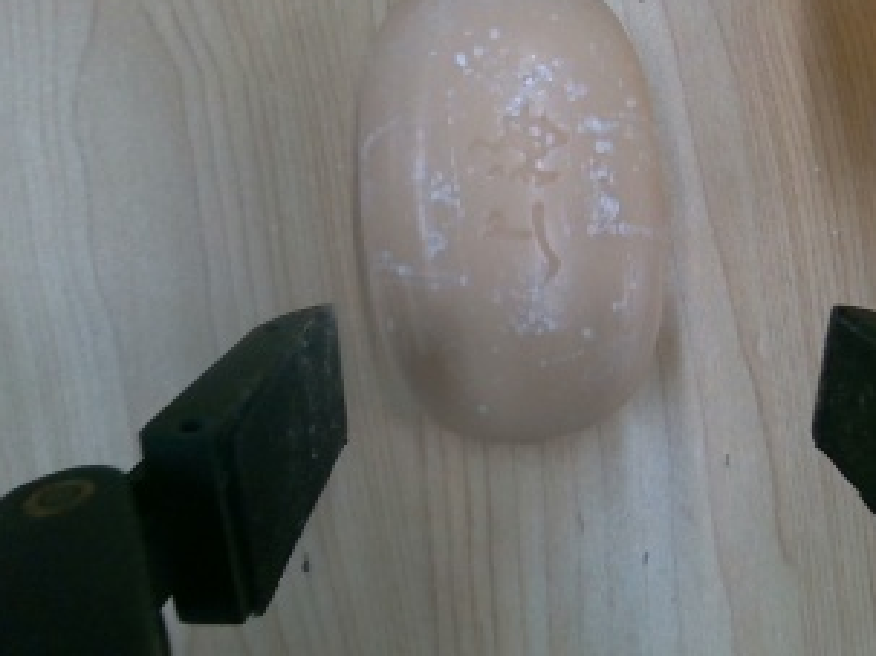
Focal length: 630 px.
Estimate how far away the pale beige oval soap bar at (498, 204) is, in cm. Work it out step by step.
Physical size ≈ 5.6 cm
Edge pixels: (363, 210), (663, 197)
Size in the image = √((663 - 363)² + (210 - 197)²) = 300 px
Distance = focal length · physical size / size in the image = 630 · 5.6 / 300 = 11.8 cm
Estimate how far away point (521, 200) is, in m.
0.111
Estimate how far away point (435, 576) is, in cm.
13.7
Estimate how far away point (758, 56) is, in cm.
14.2
